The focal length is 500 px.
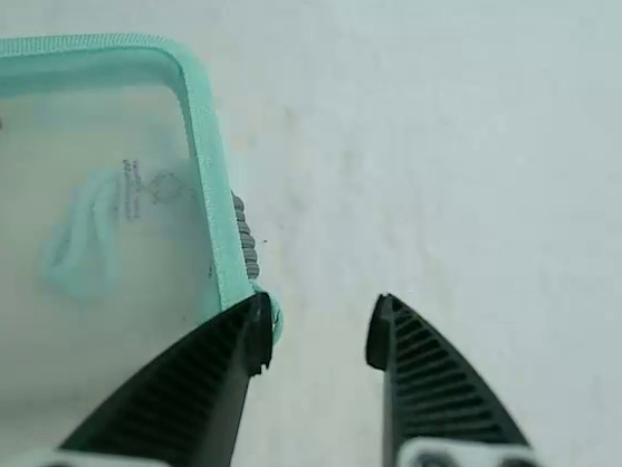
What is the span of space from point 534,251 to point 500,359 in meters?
0.057

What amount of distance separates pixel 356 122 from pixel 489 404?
0.171 meters

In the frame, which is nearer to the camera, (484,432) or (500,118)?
(484,432)

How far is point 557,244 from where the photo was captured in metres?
0.256

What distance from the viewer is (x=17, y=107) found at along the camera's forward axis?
0.202m

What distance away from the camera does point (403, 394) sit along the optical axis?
98mm

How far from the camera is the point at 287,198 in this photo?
0.221 meters

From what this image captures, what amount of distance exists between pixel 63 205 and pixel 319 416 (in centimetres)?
13.1

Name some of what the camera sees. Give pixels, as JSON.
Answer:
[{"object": "teal pull cord", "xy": [84, 235]}]

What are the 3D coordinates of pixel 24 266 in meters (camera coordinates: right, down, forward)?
(-0.104, 0.012, 0.184)

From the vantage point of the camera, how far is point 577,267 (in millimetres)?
258

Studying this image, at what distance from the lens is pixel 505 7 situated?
293 millimetres

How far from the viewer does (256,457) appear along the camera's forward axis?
0.632 ft

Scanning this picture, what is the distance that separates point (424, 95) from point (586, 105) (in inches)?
3.91

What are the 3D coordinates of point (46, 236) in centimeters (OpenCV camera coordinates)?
(-9.9, 0.1, 18.9)

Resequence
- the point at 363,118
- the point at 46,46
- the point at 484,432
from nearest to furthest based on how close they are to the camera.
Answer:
the point at 484,432, the point at 46,46, the point at 363,118

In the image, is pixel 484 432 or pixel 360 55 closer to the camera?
pixel 484 432

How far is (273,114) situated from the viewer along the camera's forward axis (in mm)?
233
